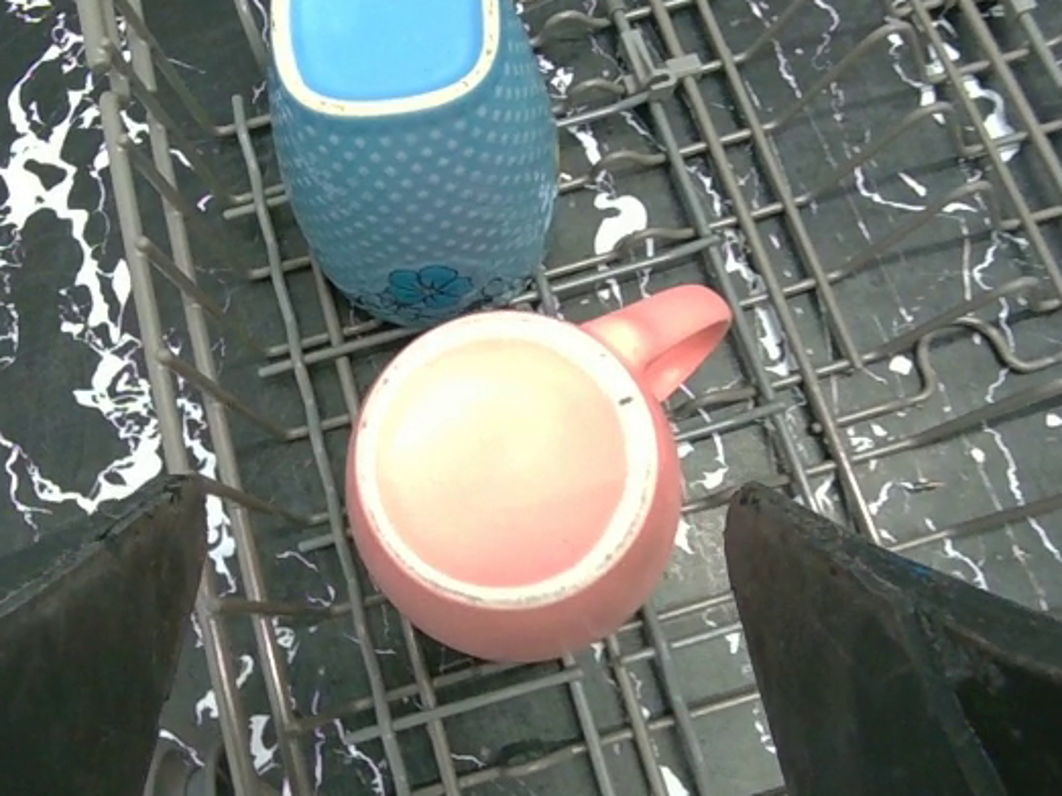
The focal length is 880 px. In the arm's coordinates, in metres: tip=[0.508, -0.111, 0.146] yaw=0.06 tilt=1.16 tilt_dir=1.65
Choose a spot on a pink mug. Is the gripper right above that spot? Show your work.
Pink mug: pixel (513, 450)
Going straight down, the gripper lands at: (467, 509)
Gap right in the picture ≈ 0.009 m
Gap up in the picture ≈ 0.011 m
Picture right, in the arm's axes = (cos(yaw), sin(yaw)) = (cos(0.06), sin(0.06)) = (0.998, 0.060)
Picture up, in the arm's axes = (-sin(yaw), cos(yaw)) = (-0.060, 0.998)
Move = gap right × picture right + gap up × picture up = 0.009 × (0.998, 0.060) + 0.011 × (-0.060, 0.998) = (0.008, 0.012) m
Target = tip + move = (0.508, -0.111) + (0.008, 0.012) = (0.516, -0.099) m
Distance to move = √(0.008² + 0.012²) = 0.014 m
Lined up (within 0.02 m)? 0.014 < 0.02, so yes
